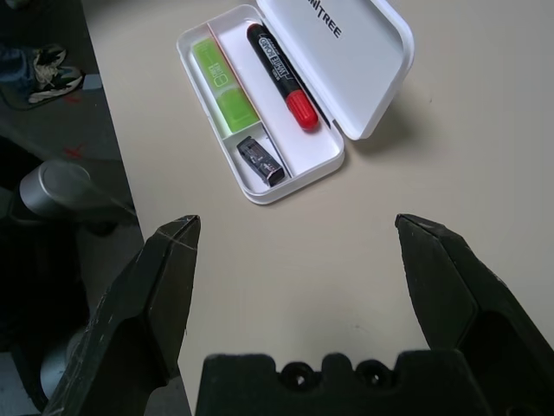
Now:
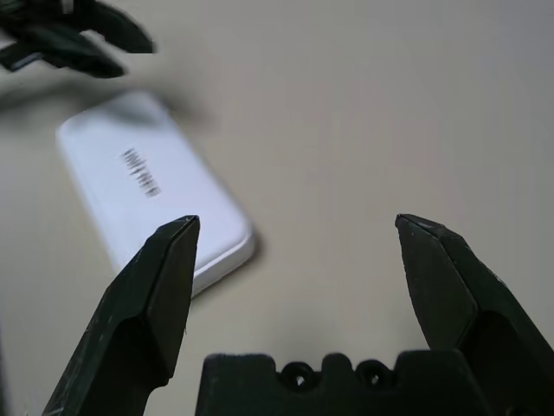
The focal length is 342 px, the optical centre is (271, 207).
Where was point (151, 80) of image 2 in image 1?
out of view
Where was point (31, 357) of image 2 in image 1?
hidden
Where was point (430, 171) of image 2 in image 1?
[547, 103]
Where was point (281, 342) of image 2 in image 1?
[366, 248]
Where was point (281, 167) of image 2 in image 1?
hidden
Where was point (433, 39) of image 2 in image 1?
out of view
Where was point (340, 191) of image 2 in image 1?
[441, 117]
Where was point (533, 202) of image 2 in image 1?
out of view
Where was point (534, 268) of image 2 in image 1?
out of view
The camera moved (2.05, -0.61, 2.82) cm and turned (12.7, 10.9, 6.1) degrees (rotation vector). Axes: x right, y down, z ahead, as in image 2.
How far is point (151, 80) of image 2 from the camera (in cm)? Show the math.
Match in image 1: out of view, so can't triangulate
Depth by eye ~ 35.6 cm
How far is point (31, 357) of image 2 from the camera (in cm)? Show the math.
Match in image 1: hidden, so can't triangulate
Depth by eye ~ 21.0 cm
